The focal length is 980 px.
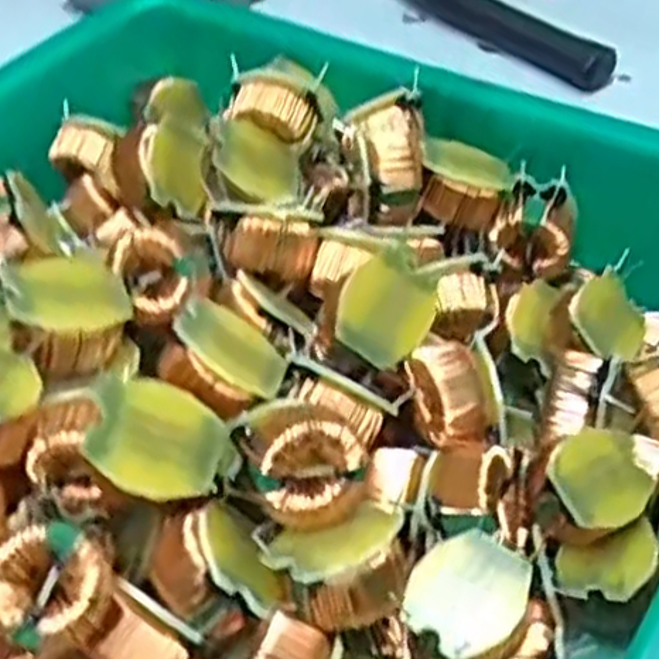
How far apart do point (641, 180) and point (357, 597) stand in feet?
0.544

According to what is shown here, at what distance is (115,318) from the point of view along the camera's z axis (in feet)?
0.834

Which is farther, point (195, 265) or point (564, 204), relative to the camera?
point (564, 204)

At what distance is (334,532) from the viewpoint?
0.225m

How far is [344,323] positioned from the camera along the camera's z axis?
0.257 metres

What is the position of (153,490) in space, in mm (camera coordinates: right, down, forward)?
(-39, 36, 219)

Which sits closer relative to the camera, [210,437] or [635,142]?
[210,437]

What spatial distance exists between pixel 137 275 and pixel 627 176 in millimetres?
155

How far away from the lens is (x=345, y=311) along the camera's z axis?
0.842 feet

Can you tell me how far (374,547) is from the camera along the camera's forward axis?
0.221m

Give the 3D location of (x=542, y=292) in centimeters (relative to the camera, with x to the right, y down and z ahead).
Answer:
(6.7, -1.2, 30.6)

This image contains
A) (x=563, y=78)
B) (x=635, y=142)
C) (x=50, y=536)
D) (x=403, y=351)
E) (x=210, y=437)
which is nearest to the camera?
(x=50, y=536)

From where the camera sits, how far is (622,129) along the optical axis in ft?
0.991

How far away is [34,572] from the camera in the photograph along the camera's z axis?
0.208 m

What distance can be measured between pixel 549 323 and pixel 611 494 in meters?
0.064

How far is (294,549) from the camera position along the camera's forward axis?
0.728ft

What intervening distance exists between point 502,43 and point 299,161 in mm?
210

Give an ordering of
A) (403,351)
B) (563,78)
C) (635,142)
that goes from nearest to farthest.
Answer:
(403,351) < (635,142) < (563,78)

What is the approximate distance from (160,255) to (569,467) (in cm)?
12.1

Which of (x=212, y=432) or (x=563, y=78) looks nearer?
(x=212, y=432)

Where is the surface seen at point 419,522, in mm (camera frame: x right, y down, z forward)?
(22, 47, 240)

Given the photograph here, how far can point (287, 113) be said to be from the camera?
1.032 ft

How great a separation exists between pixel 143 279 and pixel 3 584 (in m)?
0.093
